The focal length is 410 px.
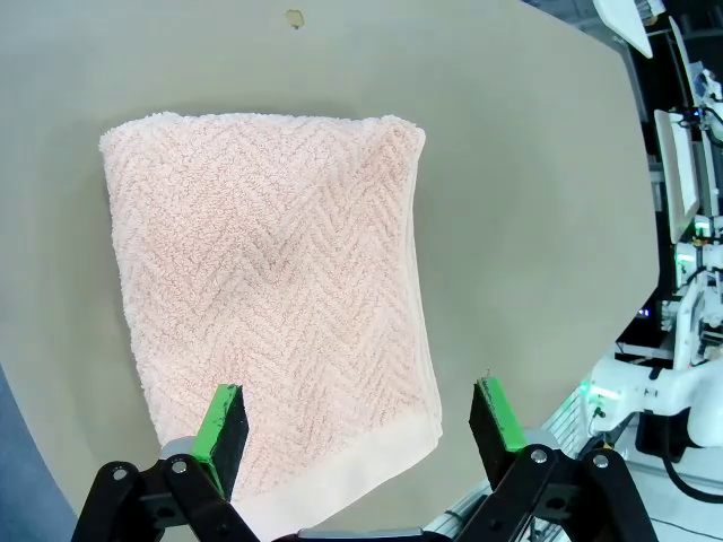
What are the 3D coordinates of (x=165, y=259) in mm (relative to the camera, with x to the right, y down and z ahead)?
(-96, -9, 187)

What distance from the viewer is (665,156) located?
1.393m

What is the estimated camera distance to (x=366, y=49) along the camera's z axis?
31.6 centimetres

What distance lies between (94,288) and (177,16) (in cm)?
19.1

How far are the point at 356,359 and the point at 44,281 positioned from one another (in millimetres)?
199

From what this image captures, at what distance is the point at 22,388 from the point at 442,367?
0.347m

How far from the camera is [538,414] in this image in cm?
50.2

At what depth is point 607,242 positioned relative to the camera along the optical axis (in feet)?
2.051

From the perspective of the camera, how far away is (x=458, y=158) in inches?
15.14

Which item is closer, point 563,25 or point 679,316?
point 563,25

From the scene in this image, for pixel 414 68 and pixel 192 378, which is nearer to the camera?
pixel 192 378

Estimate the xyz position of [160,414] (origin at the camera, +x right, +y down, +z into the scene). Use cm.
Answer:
(-10.2, 7.1, 18.5)

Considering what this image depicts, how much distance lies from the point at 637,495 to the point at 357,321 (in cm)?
19.6

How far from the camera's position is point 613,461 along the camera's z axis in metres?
0.085

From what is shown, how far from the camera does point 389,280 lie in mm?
267

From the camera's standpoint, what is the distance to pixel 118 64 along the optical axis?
205 mm

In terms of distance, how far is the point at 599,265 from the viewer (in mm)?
603

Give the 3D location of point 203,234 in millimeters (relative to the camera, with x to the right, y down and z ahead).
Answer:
(-79, -22, 196)

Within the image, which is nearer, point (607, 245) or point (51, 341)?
point (51, 341)

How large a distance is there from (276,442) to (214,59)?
0.826 feet

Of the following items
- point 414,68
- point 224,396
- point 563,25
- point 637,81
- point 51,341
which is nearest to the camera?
point 224,396

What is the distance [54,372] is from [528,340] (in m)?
0.479

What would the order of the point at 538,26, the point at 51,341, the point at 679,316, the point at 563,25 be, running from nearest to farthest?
1. the point at 51,341
2. the point at 538,26
3. the point at 563,25
4. the point at 679,316
